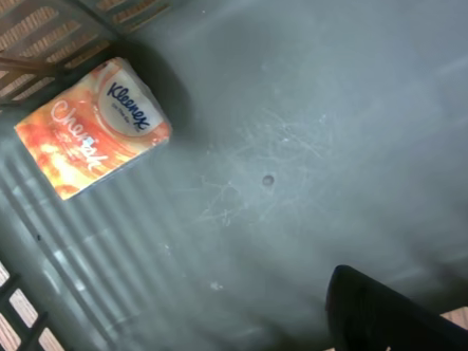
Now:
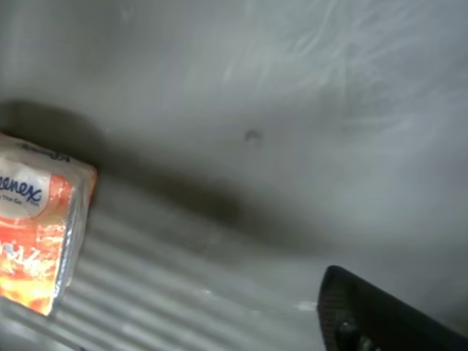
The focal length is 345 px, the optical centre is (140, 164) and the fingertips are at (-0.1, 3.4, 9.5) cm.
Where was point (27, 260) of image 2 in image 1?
[93, 158]
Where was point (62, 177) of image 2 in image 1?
[166, 127]
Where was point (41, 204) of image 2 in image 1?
[141, 133]
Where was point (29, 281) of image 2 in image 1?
[78, 171]
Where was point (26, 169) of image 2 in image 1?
[150, 106]
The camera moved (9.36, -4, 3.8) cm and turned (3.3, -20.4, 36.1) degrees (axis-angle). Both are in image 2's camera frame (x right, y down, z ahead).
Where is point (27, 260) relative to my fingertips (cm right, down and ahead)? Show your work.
Match in image 1: (93, 158)
Lens distortion: small
Without the rotation = (93, 158) rotated by (-3.3, 20.4, -36.1) degrees = (221, 168)
Disparity in x = 221 - 27 = 194 px
Pixels from centre = 221 - 140 = 81 px
Depth = (focal length * move right - pixels from centre * move ahead) / disparity = (345 * 9.36 - 81 * 3.8) / 194 = (3229.2 - 307.8) / 194 = 2921.4 / 194 = 15.1 cm
Right of the camera = (x - centre x) * depth / focal length = (27 - 140) * 15.1 / 345 = -4.9 cm
Down from the camera = (y - centre y) * depth / focal length = (260 - 164) * 15.1 / 345 = 4.2 cm
From the fingertips = (right, down, depth) - fingertips = (-4.9, 4.2, 15.1) - (-0.1, 3.4, 9.5) = (-4.8, 0.8, 5.6) cm
Between the fingers? no
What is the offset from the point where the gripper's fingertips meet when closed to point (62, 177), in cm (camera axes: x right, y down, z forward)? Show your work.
Match in image 1: (166, 127)
Lens distortion: small
Without the rotation = (166, 127) rotated by (-3.3, 20.4, -36.1) degrees = (265, 95)
Disparity in x = 265 - 62 = 203 px
Pixels from centre = 265 - 140 = 125 px
Depth = (focal length * move right - pixels from centre * move ahead) / disparity = (345 * 9.36 - 125 * 3.8) / 203 = (3229.2 - 475) / 203 = 2754.2 / 203 = 13.6 cm
Right of the camera = (x - centre x) * depth / focal length = (62 - 140) * 13.6 / 345 = -3.1 cm
Down from the camera = (y - centre y) * depth / focal length = (177 - 164) * 13.6 / 345 = 0.5 cm
From the fingertips = (right, down, depth) - fingertips = (-3.1, 0.5, 13.6) - (-0.1, 3.4, 9.5) = (-3.0, -2.9, 4.1) cm
Between the fingers? no
